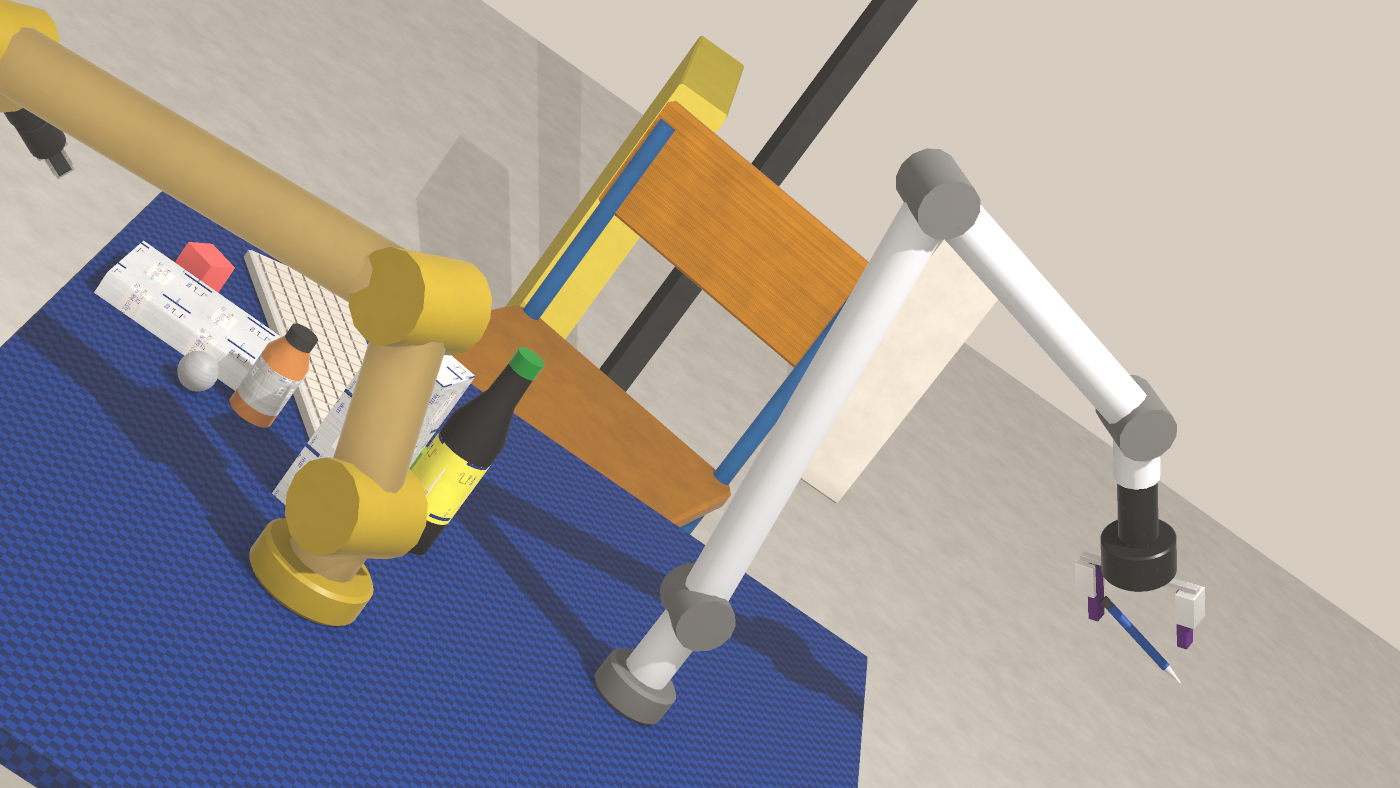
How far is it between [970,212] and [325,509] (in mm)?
640

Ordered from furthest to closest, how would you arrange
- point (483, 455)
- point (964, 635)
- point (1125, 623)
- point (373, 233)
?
point (964, 635), point (1125, 623), point (483, 455), point (373, 233)

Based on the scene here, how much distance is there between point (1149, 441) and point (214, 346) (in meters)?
0.931

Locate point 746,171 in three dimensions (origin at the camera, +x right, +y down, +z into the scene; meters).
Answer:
(0.067, -0.320, 4.099)

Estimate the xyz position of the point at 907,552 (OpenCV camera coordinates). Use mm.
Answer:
(429, 328, 5883)

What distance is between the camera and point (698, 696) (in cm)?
293.8

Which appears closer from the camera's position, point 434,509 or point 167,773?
point 167,773

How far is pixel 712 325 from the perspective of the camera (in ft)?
20.703

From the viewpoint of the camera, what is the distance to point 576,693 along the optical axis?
2.770 metres

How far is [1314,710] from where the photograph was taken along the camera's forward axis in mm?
6744

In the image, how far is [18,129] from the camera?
2.720m

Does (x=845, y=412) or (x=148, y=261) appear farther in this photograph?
(x=845, y=412)

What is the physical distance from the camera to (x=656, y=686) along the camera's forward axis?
9.182ft

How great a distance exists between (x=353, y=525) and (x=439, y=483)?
260 mm

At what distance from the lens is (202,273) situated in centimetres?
296.5

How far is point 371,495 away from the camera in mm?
2527

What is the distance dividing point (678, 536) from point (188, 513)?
807 mm

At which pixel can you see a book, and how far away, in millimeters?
(185, 312), 2862 millimeters
